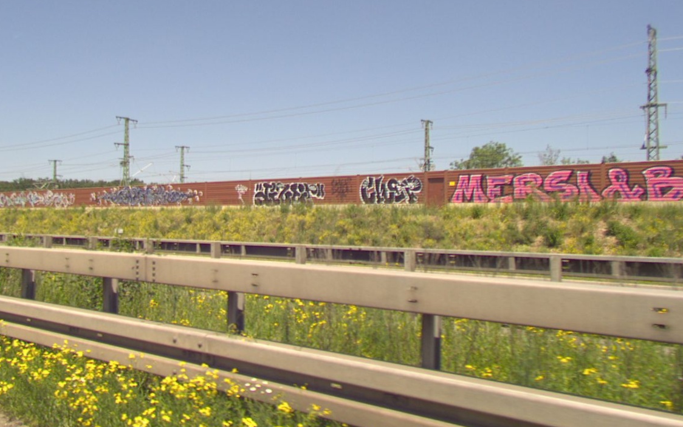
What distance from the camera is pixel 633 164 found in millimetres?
34233

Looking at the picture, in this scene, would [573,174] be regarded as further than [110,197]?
No

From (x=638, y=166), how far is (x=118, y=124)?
56.0 m

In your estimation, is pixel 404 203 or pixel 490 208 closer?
pixel 490 208

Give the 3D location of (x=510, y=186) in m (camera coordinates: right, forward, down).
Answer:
(9.63, 37.62, -1.56)

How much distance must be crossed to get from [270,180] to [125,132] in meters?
32.5

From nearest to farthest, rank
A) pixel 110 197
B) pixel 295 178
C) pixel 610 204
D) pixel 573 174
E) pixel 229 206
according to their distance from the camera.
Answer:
pixel 610 204 → pixel 573 174 → pixel 295 178 → pixel 229 206 → pixel 110 197

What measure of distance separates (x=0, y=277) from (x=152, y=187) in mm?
47517

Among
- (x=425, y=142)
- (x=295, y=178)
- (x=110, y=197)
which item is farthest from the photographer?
(x=425, y=142)

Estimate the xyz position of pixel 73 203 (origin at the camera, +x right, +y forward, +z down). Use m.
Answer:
(-28.63, 61.44, -1.06)

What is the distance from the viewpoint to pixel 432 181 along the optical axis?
4019cm

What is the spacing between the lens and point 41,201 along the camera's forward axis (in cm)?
6505

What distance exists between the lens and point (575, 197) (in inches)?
1343

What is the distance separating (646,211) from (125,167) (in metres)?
56.5

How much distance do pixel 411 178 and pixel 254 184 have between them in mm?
13488

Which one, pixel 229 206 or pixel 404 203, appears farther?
pixel 229 206

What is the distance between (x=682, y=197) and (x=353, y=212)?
17.4 m

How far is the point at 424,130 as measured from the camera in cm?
7691

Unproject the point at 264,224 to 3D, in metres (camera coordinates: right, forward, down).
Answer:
(-5.56, 42.93, 0.74)

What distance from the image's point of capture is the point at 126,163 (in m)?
71.0

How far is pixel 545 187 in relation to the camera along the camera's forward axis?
1437 inches

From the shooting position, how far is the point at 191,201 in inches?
2040

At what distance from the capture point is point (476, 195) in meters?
38.6
